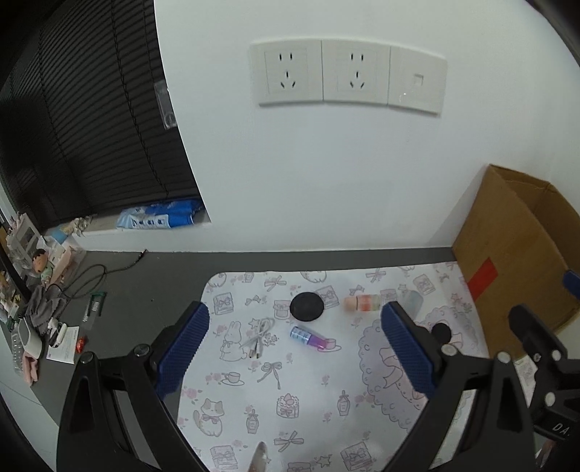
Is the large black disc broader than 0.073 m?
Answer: No.
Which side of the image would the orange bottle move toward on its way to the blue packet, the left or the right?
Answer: left
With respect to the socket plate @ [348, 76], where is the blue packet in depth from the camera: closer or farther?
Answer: farther
